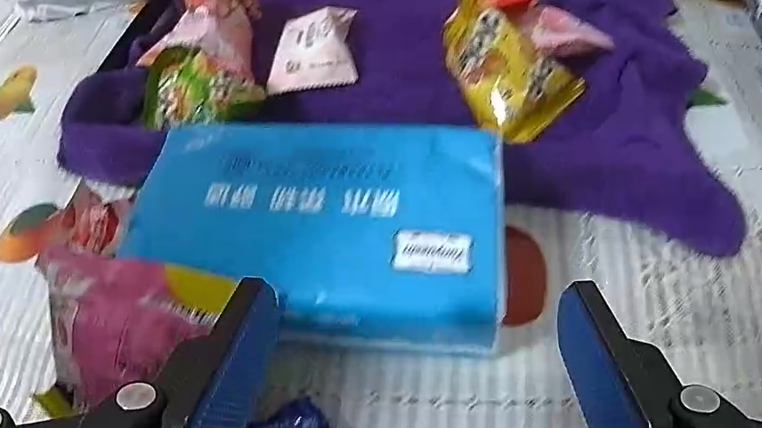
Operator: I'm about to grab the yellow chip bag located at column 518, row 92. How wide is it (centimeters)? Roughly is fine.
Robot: That'd be about 5 cm.
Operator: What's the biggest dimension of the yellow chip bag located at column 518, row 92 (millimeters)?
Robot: 84 mm end to end.
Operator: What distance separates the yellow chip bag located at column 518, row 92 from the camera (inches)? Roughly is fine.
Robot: It's 11 in away.
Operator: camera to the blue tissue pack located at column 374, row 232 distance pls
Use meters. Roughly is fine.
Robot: The camera is 0.20 m from the blue tissue pack located at column 374, row 232.
